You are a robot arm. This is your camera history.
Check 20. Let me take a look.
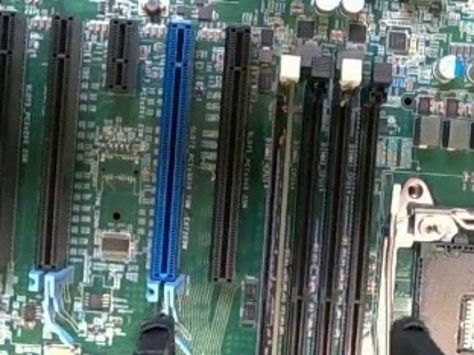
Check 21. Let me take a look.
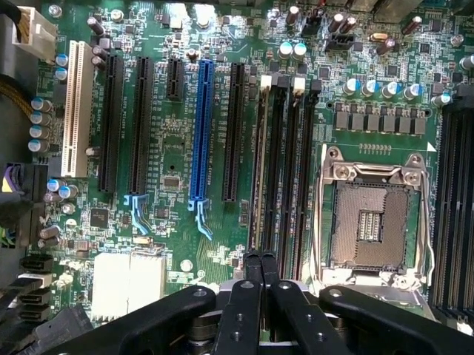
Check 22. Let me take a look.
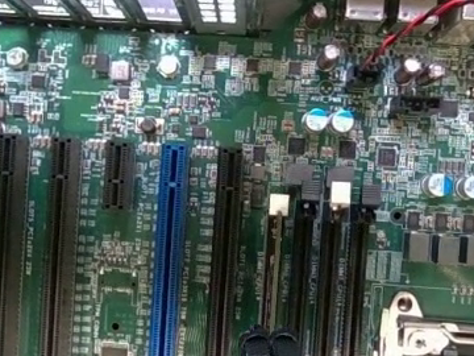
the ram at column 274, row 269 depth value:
19.0 centimeters
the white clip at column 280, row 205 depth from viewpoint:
17.4 centimeters
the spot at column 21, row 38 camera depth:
19.9 centimeters
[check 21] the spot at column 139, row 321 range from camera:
8.4 centimeters
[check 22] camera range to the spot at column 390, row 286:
19.2 centimeters
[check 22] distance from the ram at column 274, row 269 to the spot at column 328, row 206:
3.0 centimeters
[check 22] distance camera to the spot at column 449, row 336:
18.7 centimeters
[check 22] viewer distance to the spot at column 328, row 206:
19.0 centimeters
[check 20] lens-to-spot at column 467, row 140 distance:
21.3 centimeters
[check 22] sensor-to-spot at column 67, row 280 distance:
19.2 centimeters
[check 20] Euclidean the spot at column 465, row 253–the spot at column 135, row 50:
14.0 centimeters
